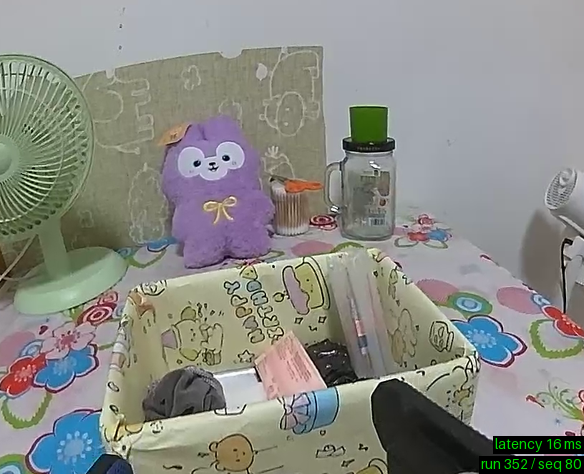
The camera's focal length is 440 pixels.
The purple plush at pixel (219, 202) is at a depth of 22.3 inches.
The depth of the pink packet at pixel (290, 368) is 11.6 inches.
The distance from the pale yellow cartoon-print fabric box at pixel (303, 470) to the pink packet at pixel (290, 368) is 3.8 inches.
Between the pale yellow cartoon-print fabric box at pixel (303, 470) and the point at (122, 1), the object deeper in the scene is the point at (122, 1).
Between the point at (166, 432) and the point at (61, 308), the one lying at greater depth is the point at (61, 308).
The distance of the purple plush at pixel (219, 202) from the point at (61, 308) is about 9.6 inches.
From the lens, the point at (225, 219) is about 22.2 inches away.
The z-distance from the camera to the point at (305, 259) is 13.0 inches.
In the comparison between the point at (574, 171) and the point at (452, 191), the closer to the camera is the point at (574, 171).
